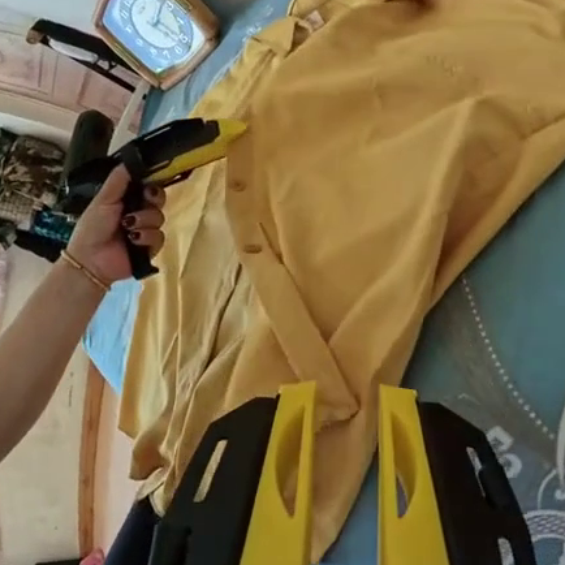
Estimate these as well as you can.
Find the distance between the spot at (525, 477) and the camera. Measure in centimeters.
About 14.0 centimeters
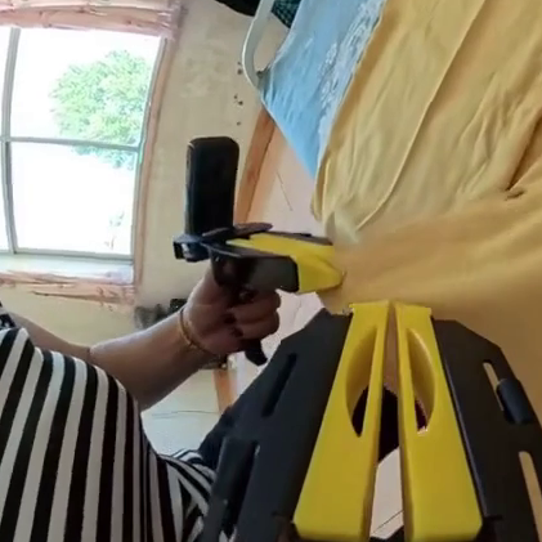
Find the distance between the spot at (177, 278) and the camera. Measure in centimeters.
About 397.3 centimeters
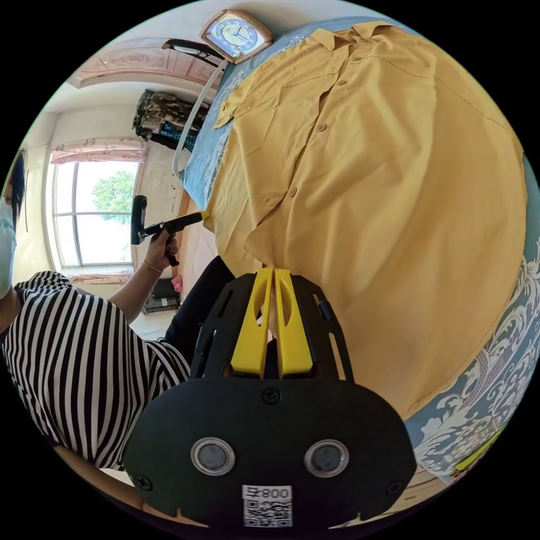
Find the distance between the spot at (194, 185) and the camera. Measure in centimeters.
About 60.3 centimeters
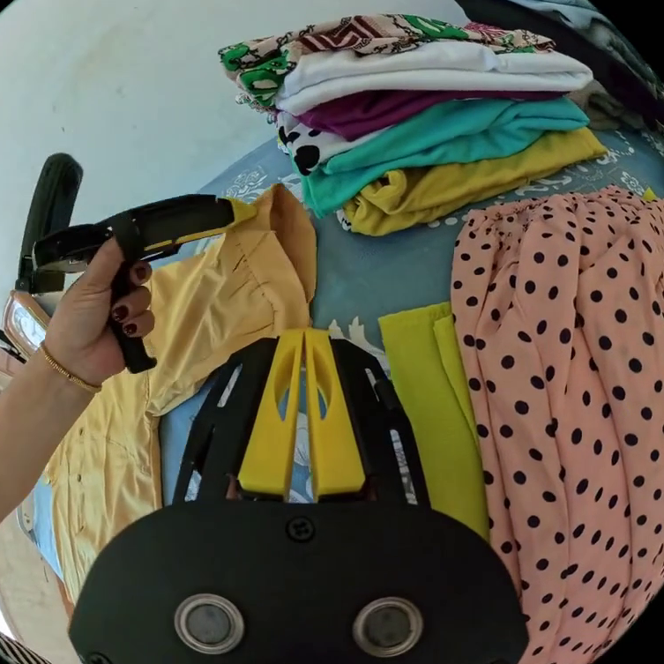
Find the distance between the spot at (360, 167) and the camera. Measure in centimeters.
About 16.5 centimeters
